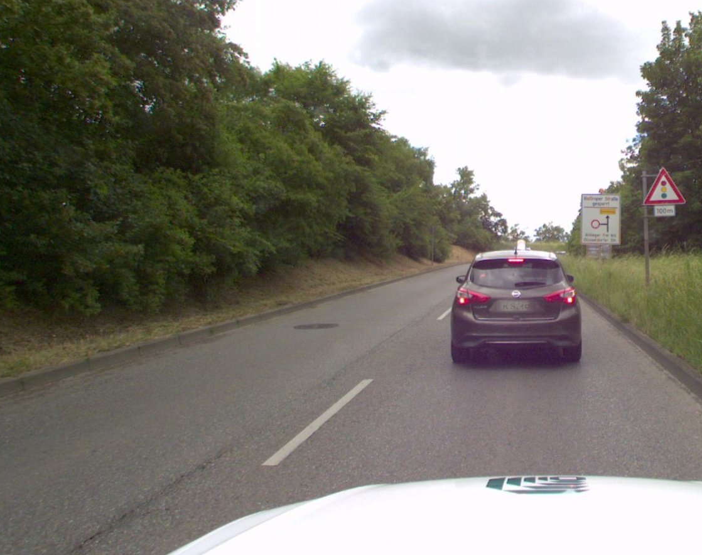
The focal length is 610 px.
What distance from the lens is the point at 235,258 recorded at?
1533cm

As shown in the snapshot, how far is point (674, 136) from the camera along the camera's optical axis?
27789mm

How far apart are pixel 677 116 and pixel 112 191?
27681 millimetres

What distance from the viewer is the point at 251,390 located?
7.32 metres

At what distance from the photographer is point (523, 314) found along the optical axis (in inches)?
301

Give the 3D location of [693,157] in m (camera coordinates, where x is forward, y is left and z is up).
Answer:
(31.70, -19.89, 6.90)

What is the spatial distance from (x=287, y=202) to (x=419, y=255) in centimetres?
2800

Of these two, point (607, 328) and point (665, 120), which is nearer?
point (607, 328)

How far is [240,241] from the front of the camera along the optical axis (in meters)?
15.4

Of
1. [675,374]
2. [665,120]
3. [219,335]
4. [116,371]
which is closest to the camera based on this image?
[675,374]

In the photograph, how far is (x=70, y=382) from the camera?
8.39 metres

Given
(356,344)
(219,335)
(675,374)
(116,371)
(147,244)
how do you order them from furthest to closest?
(147,244) → (219,335) → (356,344) → (116,371) → (675,374)

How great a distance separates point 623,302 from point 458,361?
546 cm

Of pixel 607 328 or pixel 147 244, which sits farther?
pixel 147 244

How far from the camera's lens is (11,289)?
10951mm

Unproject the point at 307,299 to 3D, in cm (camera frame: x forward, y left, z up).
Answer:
(1723, 93, -54)

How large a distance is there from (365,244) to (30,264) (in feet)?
73.8

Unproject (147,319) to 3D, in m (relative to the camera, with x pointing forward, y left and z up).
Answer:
(13.05, 3.53, -0.74)

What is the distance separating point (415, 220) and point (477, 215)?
133ft

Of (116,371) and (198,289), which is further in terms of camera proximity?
(198,289)

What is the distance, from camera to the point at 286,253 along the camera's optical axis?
20.7 metres

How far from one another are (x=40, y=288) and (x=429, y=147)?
3242cm

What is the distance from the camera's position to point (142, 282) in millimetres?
13159
